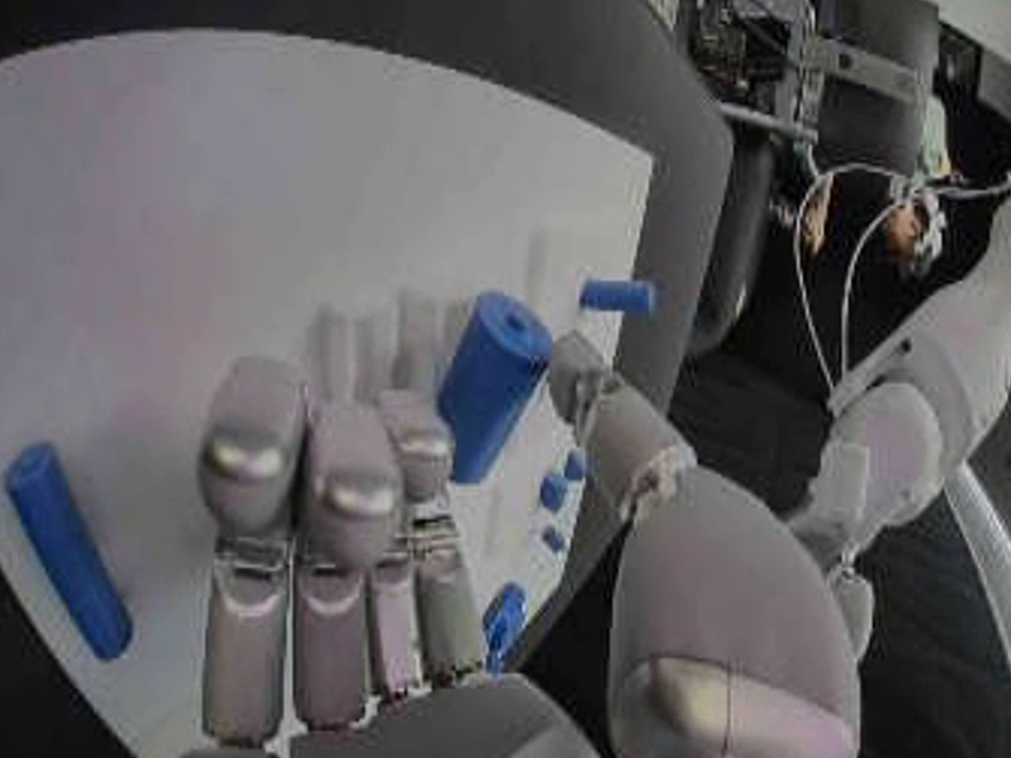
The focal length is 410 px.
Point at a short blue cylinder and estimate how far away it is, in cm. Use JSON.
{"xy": [502, 357], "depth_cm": 15.5}
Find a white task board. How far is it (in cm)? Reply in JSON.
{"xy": [203, 218], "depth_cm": 8.7}
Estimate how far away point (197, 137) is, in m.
0.08
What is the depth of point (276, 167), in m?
0.10
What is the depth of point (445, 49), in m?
0.12
